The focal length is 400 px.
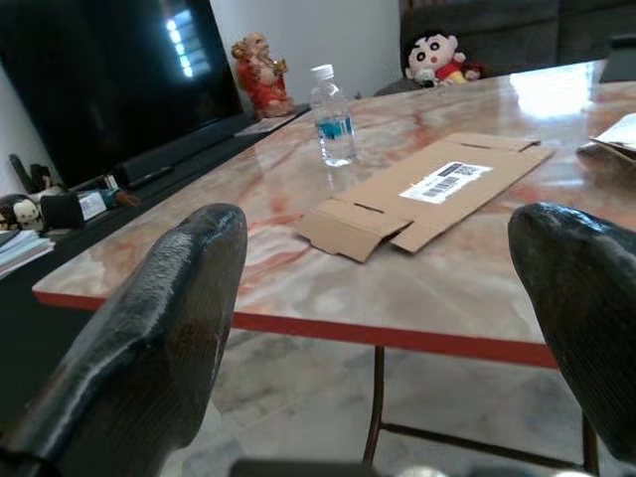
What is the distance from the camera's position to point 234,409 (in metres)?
1.096

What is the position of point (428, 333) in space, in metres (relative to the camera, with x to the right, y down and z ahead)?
(0.069, 0.061, 0.244)

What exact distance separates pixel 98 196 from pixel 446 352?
1179mm

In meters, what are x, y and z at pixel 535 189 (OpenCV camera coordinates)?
(0.203, -0.041, 0.369)

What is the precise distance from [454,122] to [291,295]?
1.513 feet

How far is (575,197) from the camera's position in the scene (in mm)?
341

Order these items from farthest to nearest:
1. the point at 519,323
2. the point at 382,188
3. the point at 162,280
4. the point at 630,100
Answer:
1. the point at 630,100
2. the point at 382,188
3. the point at 519,323
4. the point at 162,280

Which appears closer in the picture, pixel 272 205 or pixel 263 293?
pixel 263 293

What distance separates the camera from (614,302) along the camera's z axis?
6.5cm

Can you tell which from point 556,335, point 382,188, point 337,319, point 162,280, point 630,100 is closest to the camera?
point 162,280

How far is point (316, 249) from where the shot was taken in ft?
1.207

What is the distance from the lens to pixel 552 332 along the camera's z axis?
0.085 m

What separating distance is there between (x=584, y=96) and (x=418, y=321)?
0.564m

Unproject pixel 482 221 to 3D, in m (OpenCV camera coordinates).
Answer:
(0.141, -0.010, 0.338)

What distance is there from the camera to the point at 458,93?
0.823 m

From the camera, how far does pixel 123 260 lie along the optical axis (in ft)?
1.494

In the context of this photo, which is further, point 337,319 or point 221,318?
point 337,319

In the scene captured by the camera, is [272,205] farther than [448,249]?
Yes

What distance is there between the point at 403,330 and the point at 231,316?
180 millimetres

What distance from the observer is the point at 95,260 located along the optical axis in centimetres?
47.6

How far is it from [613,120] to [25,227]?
4.710 feet

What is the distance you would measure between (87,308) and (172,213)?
0.678 ft

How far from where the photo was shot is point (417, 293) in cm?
27.9
